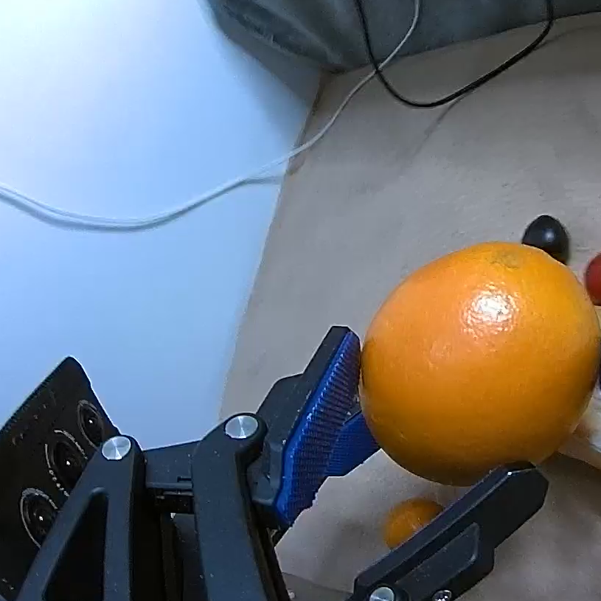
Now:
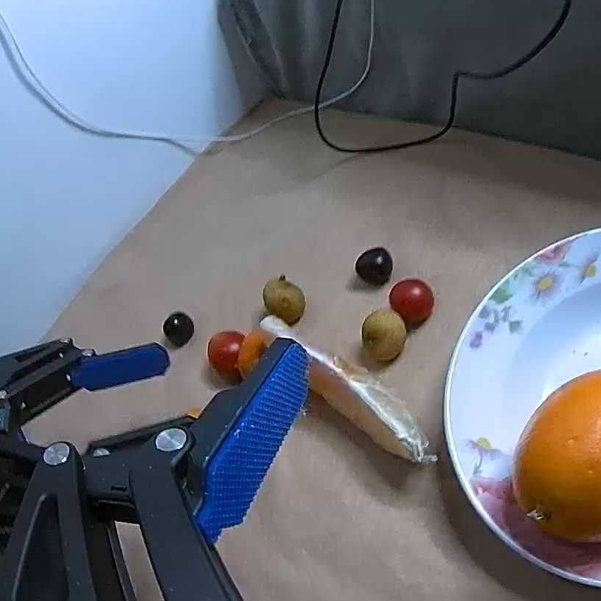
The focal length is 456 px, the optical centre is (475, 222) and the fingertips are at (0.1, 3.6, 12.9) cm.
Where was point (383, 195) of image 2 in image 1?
[511, 139]
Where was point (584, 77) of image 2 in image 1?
out of view
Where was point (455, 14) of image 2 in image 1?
out of view
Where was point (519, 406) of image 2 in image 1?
out of view
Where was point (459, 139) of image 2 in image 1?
[571, 30]
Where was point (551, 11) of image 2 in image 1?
out of view
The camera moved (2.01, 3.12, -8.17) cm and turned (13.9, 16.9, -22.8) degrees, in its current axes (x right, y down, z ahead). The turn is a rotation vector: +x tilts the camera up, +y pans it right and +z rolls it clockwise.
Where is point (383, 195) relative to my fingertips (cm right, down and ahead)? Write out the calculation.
In image 1: (511, 139)
Lens distortion: small
Corrected for the turn = (511, 139) rotated by (-13.9, -16.9, 22.8) degrees = (386, 242)
Disparity in y = 242 − 195 = 47 px
Pixels from centre = 242 − 222 = 20 px
Depth = (focal length × move down − pixels from centre × move ahead) / disparity = (456 × 3.12 − 20 × (-8.17)) / 47 = (1422.72 − (-163.4)) / 47 = 1586.12 / 47 = 33.7 cm
Right of the camera ≈ -6.9 cm
Down from the camera ≈ -2.1 cm
Offset = (right, down, depth) − fingertips = (-6.9, -2.1, 33.7) − (0.1, 3.6, 12.9) = (-7.0, -5.7, 20.8) cm
Between the fingers? no
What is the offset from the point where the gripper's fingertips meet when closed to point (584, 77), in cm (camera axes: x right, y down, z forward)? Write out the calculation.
In image 1: out of view, so can't triangulate
Estimated depth ≈ 28.2 cm
Right of the camera ≈ 7.2 cm
Down from the camera ≈ -9.6 cm
Offset = (right, down, depth) − fingertips = (7.2, -9.6, 28.2) − (0.1, 3.6, 12.9) = (7.1, -13.2, 15.3) cm
Between the fingers? no
